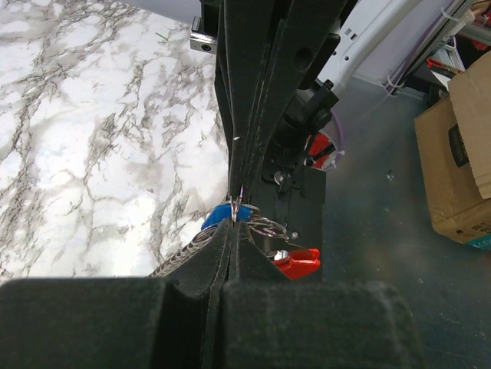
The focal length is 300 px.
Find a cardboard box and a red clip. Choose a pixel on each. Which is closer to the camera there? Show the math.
Cardboard box: pixel (454, 128), depth ≈ 53.8 cm
Red clip: pixel (301, 263), depth ≈ 19.8 cm
Compare the depths: 19.8 < 53.8
Answer: red clip
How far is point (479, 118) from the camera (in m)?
0.473
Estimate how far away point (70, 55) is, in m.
0.517
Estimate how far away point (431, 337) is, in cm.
43.3
